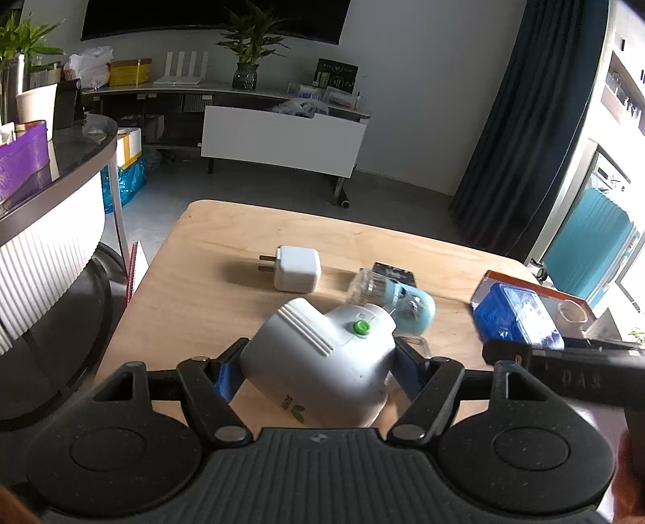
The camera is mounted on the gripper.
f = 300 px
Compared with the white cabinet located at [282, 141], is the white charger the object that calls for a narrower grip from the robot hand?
yes

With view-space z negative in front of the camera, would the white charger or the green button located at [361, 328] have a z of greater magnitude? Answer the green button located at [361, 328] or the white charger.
the white charger

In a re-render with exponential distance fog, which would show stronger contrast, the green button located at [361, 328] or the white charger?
the green button

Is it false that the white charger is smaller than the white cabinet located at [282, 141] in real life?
no

